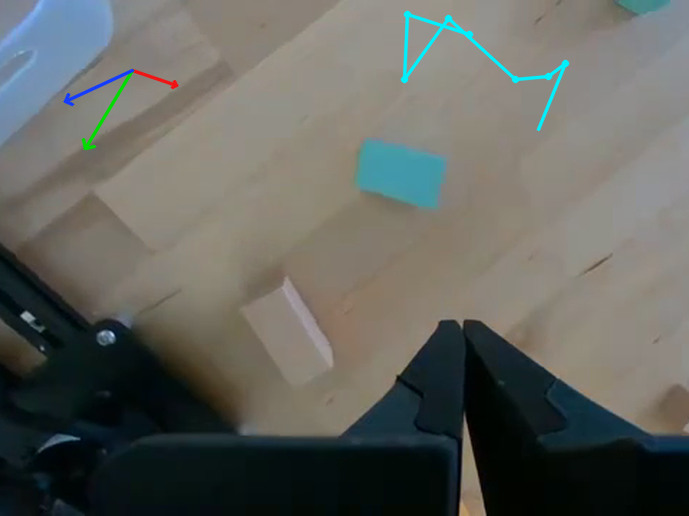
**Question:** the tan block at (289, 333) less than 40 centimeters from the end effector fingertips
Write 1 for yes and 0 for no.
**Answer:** 1

